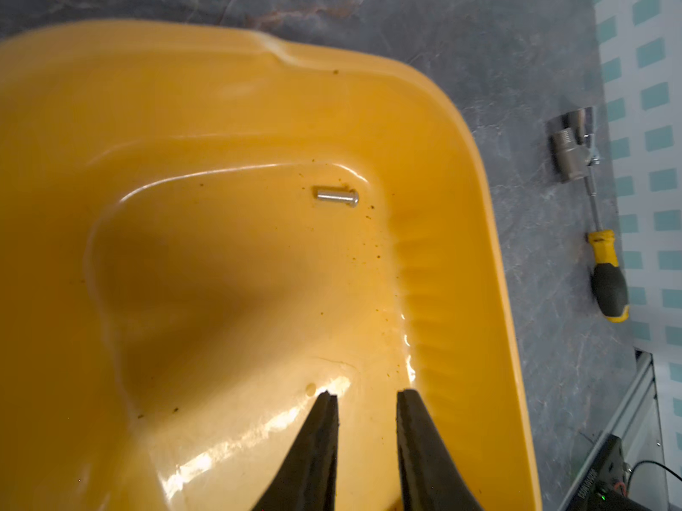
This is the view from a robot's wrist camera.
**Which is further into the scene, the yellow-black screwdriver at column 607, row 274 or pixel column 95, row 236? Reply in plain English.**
Checking the yellow-black screwdriver at column 607, row 274 against pixel column 95, row 236, the farther from the camera turns out to be the yellow-black screwdriver at column 607, row 274.

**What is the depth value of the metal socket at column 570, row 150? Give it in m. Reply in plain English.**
Relative to the camera, the metal socket at column 570, row 150 sits at a depth of 0.283m.

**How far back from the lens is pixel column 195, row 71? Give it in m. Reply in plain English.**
From the viewpoint of this photo, pixel column 195, row 71 is 0.077m away.

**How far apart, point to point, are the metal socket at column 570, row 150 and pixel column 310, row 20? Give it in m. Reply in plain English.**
A straight line from the metal socket at column 570, row 150 to pixel column 310, row 20 would be 0.291m long.

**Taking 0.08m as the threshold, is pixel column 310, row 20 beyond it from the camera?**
yes

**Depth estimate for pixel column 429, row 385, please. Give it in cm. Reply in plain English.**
Seen from the camera, pixel column 429, row 385 lies at a depth of 18.2cm.

